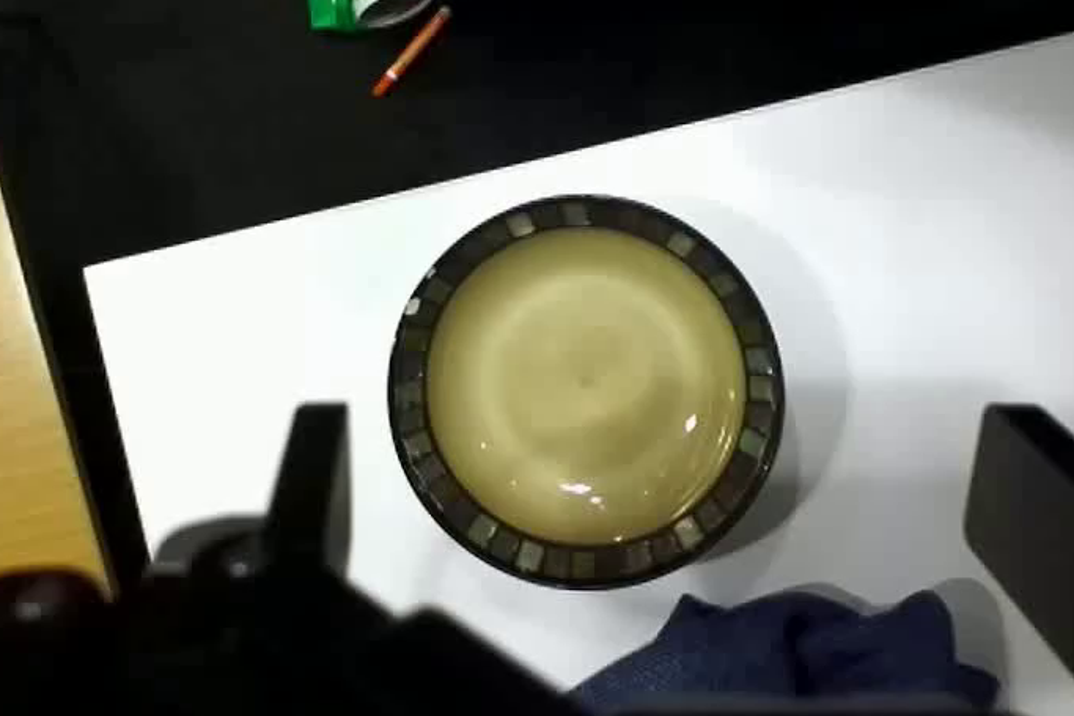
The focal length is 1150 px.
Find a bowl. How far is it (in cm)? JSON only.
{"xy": [587, 384], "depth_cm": 63.5}
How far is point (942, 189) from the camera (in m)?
0.611
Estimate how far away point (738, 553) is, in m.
0.644
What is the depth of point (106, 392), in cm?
70.6
